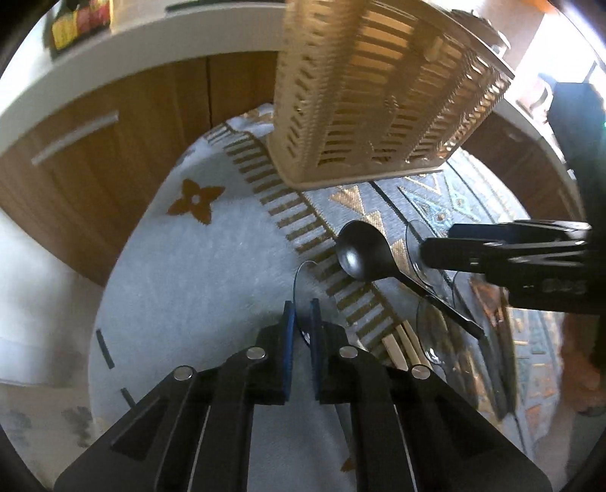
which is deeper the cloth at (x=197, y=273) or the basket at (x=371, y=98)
the cloth

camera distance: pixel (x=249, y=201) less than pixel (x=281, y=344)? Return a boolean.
false

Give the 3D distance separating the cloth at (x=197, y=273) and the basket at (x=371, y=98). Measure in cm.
14.0 cm

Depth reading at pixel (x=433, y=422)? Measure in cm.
4.3 cm

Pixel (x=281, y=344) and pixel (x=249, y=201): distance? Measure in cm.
10.1 cm

